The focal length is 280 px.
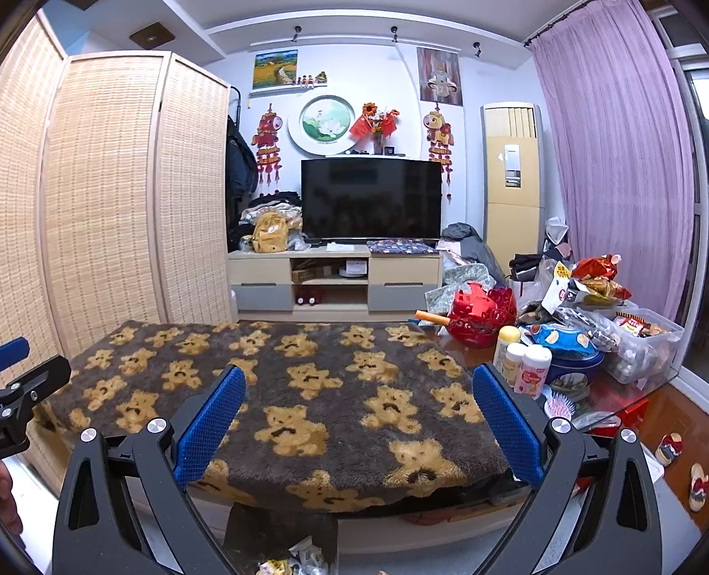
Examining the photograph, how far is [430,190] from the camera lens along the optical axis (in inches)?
80.13

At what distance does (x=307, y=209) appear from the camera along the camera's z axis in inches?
80.31

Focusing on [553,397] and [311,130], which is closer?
[553,397]

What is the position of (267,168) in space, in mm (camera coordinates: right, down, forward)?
(-722, -986, 2117)

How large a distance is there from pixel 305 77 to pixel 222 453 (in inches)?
101.70

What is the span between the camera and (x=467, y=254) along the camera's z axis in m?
1.928

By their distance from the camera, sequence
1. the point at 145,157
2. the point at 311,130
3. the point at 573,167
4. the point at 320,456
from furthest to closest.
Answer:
the point at 311,130 > the point at 573,167 > the point at 145,157 > the point at 320,456

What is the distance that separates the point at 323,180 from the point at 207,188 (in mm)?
1040

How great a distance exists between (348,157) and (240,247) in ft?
3.405

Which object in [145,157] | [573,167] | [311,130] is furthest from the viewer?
[311,130]

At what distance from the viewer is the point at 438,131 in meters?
2.033

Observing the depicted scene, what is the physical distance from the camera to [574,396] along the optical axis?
1.438 ft

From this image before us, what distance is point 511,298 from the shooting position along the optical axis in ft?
2.030

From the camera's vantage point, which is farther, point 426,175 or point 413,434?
point 426,175

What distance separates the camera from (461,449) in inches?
13.64

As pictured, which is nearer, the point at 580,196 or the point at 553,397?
the point at 553,397

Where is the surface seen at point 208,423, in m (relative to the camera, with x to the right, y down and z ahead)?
(-0.051, 0.047, 0.081)

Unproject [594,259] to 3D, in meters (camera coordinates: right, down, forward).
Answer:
(0.746, -0.088, 0.636)

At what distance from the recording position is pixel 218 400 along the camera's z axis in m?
0.091

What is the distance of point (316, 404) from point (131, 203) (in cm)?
93.4

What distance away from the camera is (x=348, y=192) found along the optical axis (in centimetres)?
202.7

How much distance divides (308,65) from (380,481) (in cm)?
271.5

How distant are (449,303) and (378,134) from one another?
1432 millimetres
